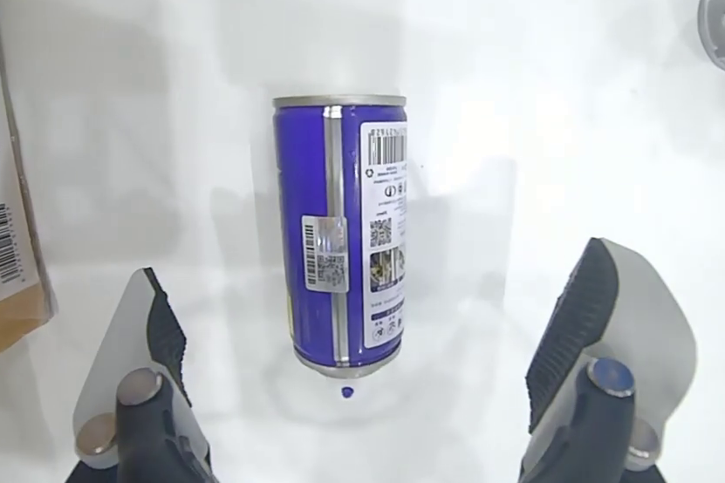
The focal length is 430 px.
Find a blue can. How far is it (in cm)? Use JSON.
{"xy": [340, 148], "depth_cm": 12.6}
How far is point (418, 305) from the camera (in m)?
0.188
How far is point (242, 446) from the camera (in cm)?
21.5
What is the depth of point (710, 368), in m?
0.187
